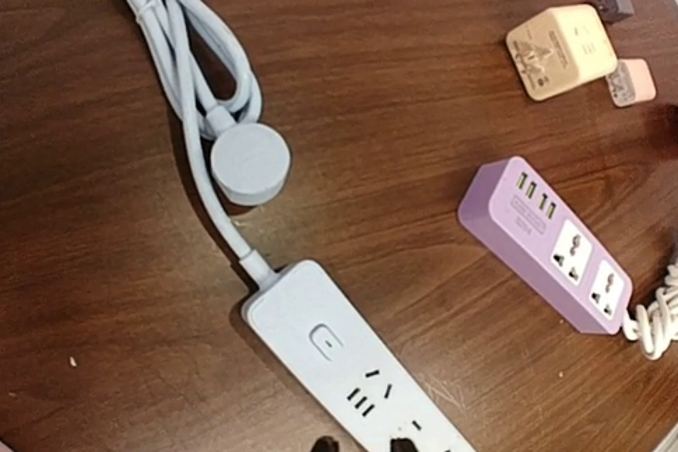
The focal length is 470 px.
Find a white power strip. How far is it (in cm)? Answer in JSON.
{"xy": [361, 381], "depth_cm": 22.4}
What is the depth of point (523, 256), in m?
0.285
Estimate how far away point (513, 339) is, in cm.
30.4
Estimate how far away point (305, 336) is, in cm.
21.6
